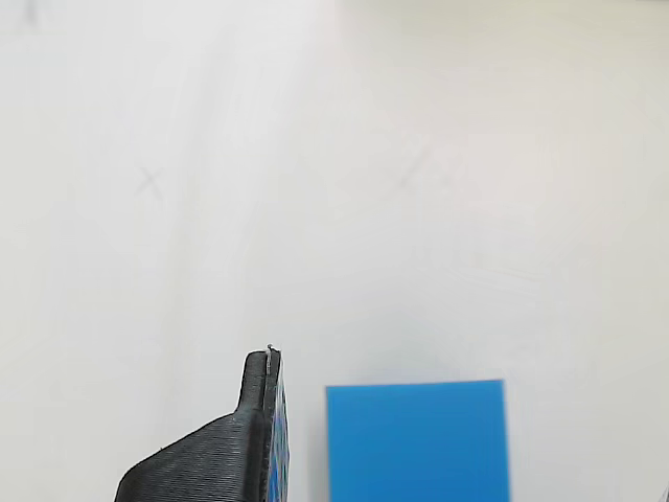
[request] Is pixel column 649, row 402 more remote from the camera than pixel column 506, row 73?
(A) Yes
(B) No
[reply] B
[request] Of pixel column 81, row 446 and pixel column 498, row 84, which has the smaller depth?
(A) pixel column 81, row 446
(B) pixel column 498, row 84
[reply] A
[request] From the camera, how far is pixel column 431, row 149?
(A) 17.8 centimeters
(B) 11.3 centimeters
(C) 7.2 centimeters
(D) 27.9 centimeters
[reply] D
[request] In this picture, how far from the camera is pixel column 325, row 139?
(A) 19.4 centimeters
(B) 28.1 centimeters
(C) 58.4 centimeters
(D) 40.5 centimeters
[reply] B
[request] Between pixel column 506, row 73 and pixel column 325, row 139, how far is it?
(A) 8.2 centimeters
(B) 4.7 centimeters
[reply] A
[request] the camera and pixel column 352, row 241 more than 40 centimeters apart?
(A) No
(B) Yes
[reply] A
